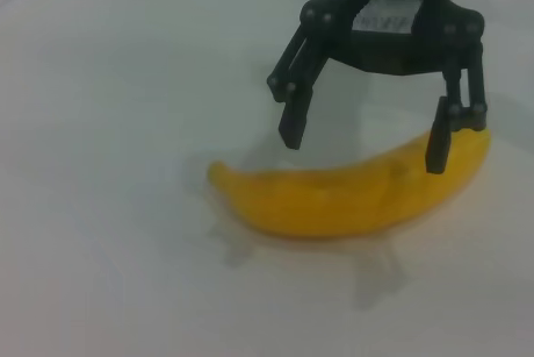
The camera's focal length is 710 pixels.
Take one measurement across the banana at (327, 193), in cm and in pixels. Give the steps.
Physical size ≈ 15.6 cm
Edge pixels: (230, 208), (478, 172)
Apparent size = √((478 − 230)² + (208 − 172)²) = 251 px
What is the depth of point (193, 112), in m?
0.509
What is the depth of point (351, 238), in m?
0.387
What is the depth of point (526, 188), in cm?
42.3
